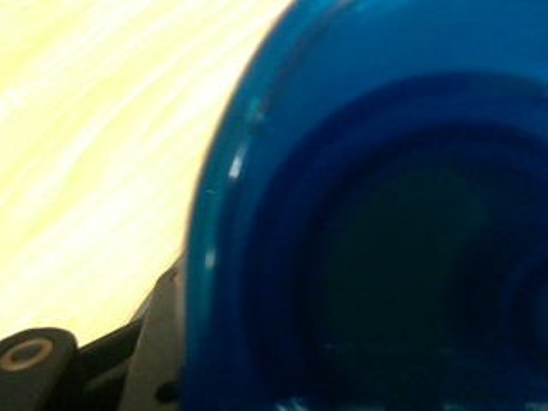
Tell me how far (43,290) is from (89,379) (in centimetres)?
15.9

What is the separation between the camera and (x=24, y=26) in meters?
0.226

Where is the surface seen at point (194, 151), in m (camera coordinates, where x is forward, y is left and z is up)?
(0.204, 0.042, 0.029)

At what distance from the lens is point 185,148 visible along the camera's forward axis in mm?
205

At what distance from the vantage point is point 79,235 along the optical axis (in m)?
0.202

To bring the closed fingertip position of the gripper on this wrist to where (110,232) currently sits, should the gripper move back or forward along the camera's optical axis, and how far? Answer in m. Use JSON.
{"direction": "forward", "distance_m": 0.089}

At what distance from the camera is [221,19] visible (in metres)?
0.216

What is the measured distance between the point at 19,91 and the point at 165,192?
0.103 m

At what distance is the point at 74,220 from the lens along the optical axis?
204mm

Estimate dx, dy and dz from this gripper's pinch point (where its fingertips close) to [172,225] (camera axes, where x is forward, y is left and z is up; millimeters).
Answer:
(86, 72, -3)

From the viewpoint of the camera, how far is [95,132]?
0.211 m

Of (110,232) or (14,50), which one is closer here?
(110,232)

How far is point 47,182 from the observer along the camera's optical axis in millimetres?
209

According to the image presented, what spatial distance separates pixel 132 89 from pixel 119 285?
0.106m

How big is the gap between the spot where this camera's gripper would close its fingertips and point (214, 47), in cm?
15.0

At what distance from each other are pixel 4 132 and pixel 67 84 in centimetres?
4.2

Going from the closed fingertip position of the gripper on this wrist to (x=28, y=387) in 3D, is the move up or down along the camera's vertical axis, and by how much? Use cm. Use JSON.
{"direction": "down", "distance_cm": 1.8}

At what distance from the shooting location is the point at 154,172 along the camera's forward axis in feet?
0.670

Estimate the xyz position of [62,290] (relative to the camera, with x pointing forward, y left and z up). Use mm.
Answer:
(198, 107, -43)

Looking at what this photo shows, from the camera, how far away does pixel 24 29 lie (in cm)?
22.6

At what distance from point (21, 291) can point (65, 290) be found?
2.3 centimetres

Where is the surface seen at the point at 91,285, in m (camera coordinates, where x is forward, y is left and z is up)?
(0.197, 0.092, -0.040)

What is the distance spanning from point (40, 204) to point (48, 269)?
3.5cm
